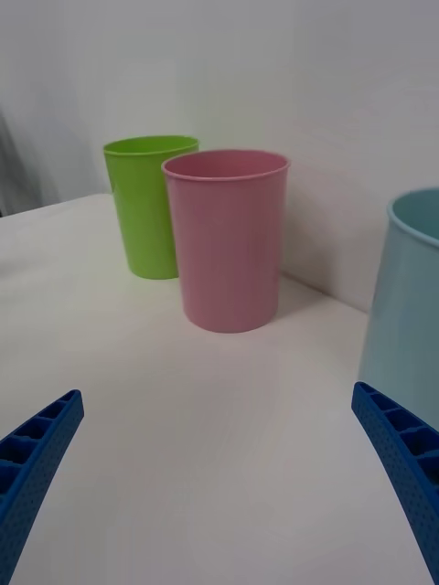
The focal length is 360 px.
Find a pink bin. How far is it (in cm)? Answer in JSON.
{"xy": [229, 242], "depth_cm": 44.0}
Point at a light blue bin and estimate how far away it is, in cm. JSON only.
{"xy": [407, 302], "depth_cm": 28.5}
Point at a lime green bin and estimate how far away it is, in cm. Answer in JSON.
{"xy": [147, 206], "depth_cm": 58.3}
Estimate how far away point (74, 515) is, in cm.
31.2
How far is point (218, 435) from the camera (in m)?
0.377
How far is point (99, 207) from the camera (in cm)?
101.9
